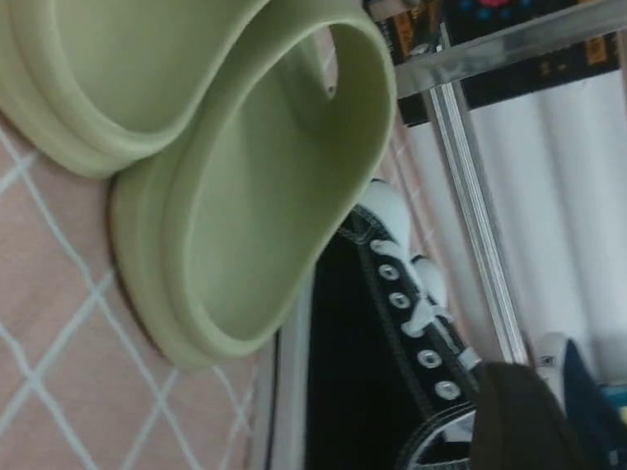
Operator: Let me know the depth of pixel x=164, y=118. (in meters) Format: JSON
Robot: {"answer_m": 0.248}
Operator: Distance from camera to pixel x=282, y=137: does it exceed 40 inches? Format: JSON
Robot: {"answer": false}
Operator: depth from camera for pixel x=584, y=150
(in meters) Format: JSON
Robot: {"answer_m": 0.820}
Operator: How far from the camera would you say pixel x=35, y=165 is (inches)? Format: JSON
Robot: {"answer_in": 9.0}
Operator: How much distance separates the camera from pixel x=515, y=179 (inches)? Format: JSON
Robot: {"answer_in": 33.3}
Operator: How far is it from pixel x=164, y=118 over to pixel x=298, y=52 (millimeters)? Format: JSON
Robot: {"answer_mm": 176}
